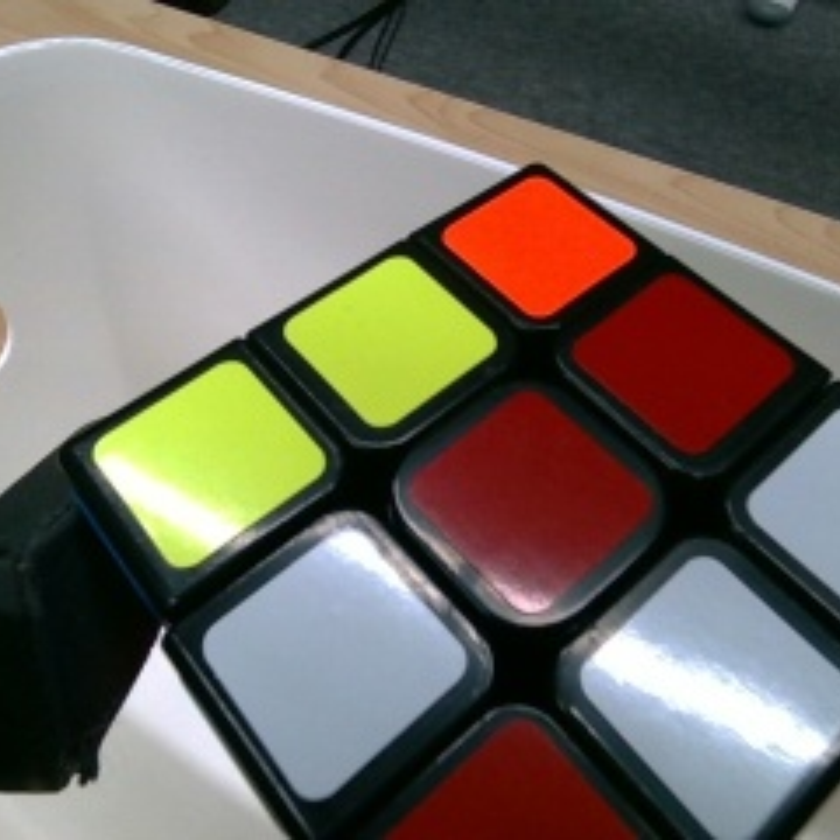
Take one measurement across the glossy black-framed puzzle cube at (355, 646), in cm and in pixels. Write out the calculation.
Actual size ≈ 2.1 cm
Edges: (235, 753), (428, 581)
Apparent size = sqrt((428 - 235)^2 + (753 - 581)^2) = 259 px
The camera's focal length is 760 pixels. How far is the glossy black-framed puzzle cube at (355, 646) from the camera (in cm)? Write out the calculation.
Distance from the camera = focal length * actual size / apparent size = 760 * 2.1 / 259 = 6.2 cm
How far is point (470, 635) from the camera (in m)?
0.06
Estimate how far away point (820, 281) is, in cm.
11.9
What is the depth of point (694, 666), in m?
0.06
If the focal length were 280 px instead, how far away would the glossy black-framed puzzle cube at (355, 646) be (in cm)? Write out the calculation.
Distance from the camera = focal length * actual size / apparent size = 280 * 2.1 / 259 = 2.3 cm
